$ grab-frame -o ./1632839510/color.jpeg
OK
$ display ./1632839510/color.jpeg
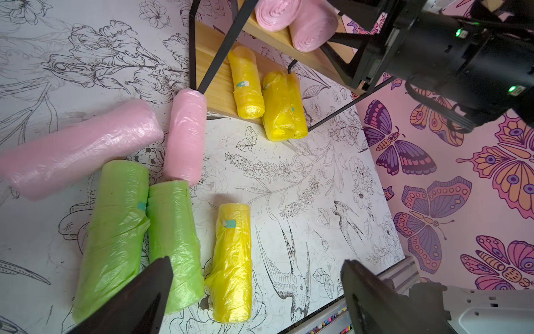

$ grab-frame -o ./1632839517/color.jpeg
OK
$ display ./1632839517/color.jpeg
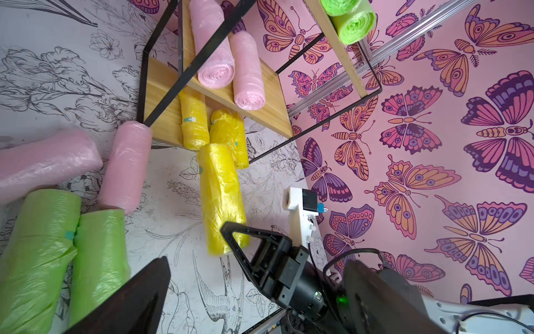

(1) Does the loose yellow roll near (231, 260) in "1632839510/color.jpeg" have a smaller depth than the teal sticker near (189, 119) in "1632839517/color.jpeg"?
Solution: Yes.
